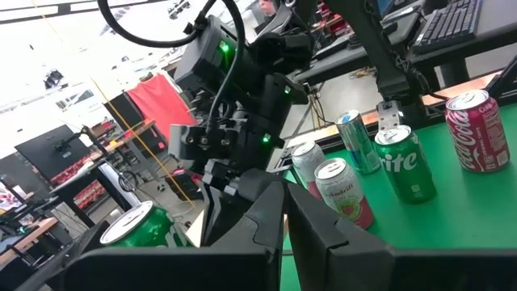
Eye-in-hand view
Query: If you trim the photo inward from its right edge, which gets cut off first, the red Coca-Cola can @ (472,116) or the blue-and-silver Red Bull can @ (349,121)?
A: the blue-and-silver Red Bull can B: the red Coca-Cola can
Result: B
Query: If the red Coca-Cola can @ (472,116) tows the blue-and-silver Red Bull can @ (349,121) behind it, which way is the pair heading in the image, left or right?
A: left B: right
Result: B
Query: If I poke the green Sprite can @ (399,146) on its left side, will it slide toward the centre of the photo?
A: no B: yes
Result: A
